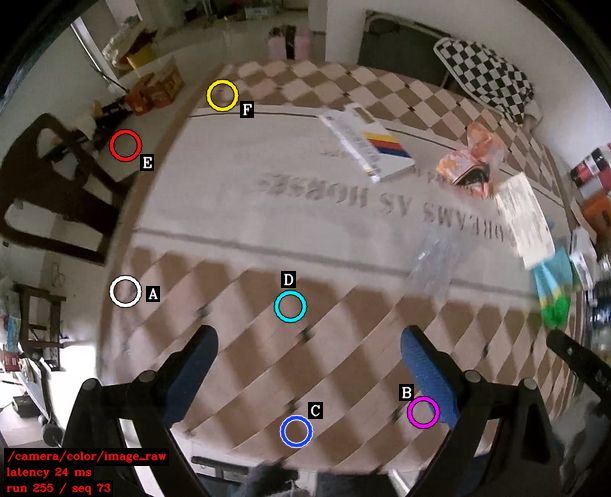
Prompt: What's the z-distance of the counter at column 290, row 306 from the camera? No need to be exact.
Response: Seen from the camera, the counter at column 290, row 306 lies at a depth of 260 mm.

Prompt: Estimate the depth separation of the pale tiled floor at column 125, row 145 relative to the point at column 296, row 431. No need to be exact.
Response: In this image, the pale tiled floor at column 125, row 145 is behind the point at column 296, row 431 by roughly 1031 mm.

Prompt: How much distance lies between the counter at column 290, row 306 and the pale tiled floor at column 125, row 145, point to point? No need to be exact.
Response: The distance separating the counter at column 290, row 306 and the pale tiled floor at column 125, row 145 is roughly 1986 mm.

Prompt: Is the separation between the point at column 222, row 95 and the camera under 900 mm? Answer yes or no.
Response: Yes

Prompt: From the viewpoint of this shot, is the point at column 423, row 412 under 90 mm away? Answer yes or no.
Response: No

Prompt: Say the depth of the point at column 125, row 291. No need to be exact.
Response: The depth of the point at column 125, row 291 is 258 mm.

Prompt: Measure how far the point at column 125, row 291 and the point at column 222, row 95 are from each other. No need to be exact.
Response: The segment joining the point at column 125, row 291 and the point at column 222, row 95 has a length of 401 mm.

